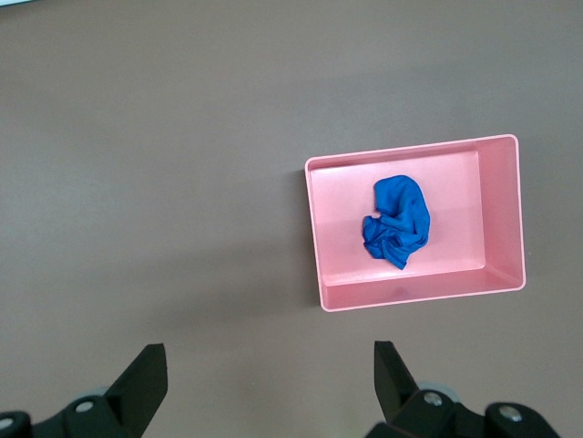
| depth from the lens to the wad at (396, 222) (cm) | 60 |
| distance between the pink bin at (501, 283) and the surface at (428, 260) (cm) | 12 |
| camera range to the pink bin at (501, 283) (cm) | 58 |
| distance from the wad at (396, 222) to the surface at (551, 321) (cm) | 36 |
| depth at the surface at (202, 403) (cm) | 68 |
